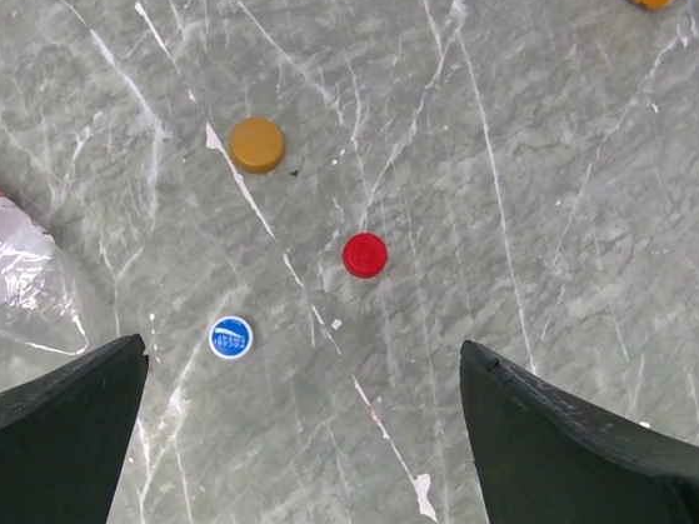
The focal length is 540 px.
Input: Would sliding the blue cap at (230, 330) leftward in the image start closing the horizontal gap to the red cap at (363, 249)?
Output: No
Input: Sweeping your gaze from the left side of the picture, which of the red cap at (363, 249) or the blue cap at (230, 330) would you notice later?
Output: The red cap
